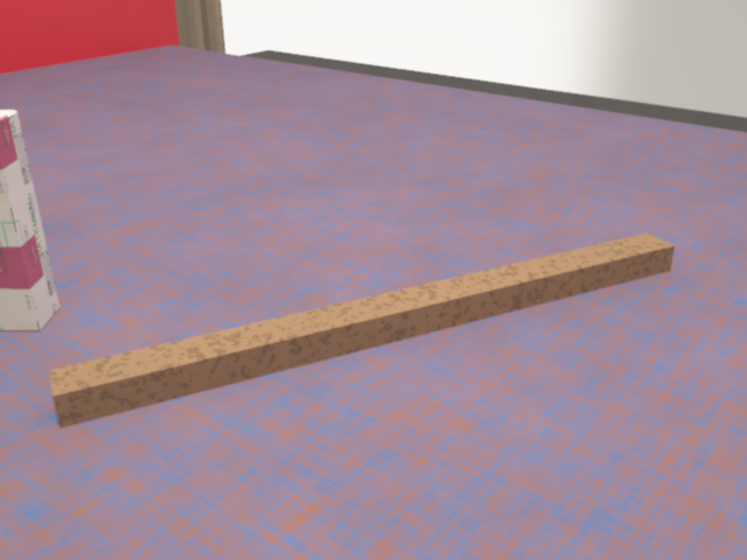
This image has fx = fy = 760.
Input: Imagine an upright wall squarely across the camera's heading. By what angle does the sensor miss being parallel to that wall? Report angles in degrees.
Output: About 26 degrees
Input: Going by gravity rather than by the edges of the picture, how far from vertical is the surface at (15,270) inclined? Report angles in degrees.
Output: About 0 degrees
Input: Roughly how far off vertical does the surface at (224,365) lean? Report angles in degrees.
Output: About 0 degrees
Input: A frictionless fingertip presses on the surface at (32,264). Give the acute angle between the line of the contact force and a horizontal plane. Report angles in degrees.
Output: About 0 degrees
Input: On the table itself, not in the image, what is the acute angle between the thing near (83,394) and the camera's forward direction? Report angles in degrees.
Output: About 65 degrees
